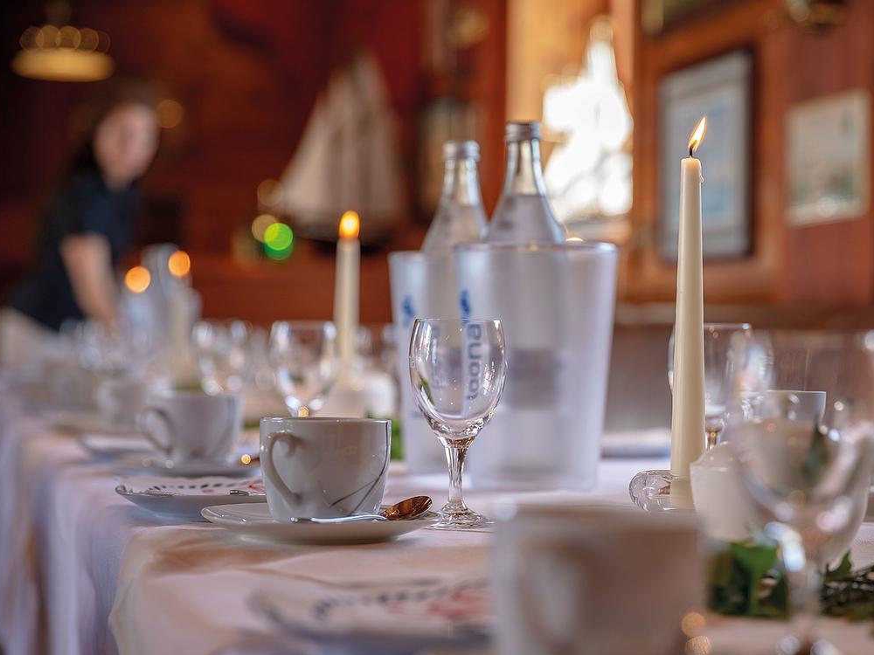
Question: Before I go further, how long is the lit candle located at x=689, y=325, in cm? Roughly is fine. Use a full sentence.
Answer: The estimated length of the lit candle located at x=689, y=325 is 24 cm.

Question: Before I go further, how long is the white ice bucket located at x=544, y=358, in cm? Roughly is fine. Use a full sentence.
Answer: The estimated length of the white ice bucket located at x=544, y=358 is 18 cm.

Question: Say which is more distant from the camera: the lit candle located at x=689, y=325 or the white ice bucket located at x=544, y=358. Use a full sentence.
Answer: When the lit candle located at x=689, y=325 and the white ice bucket located at x=544, y=358 are compared by camera distance, the farther is the white ice bucket.

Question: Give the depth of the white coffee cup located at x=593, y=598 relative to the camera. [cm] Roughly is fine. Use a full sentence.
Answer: The estimated depth of the white coffee cup located at x=593, y=598 from the camera is 83 cm.

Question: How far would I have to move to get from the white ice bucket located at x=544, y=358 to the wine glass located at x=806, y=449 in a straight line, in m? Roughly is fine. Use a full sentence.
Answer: The white ice bucket located at x=544, y=358 and the wine glass located at x=806, y=449 are 0.50 m apart.

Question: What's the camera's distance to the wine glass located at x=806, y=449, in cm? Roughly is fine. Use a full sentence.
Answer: Seen from the camera, the wine glass located at x=806, y=449 lies at a depth of 95 cm.

